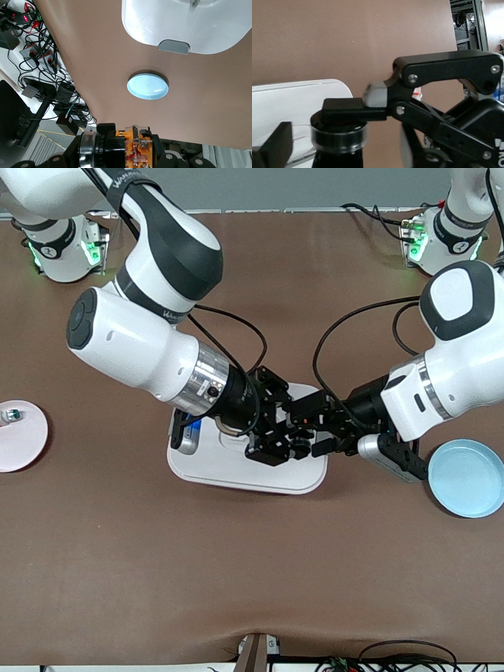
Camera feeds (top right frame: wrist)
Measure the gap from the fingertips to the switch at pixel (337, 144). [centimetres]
2.8
